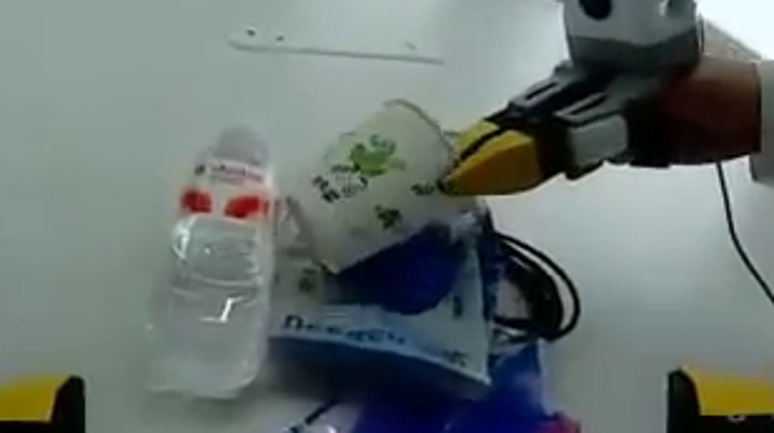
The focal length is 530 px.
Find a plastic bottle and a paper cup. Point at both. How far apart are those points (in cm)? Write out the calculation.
Plastic bottle: pixel (206, 329), depth ≈ 20.1 cm
Paper cup: pixel (369, 193), depth ≈ 25.1 cm
Difference in the image plane ≈ 8.5 cm
Depth difference = 25.1 - 20.1 = 5.0 cm
Distance = √(difference in the image plane² + depth difference²) = √(8.5² + 5.0²) = 9.9 cm
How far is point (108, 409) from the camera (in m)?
0.186
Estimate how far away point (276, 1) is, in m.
0.693
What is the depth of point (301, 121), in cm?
44.6
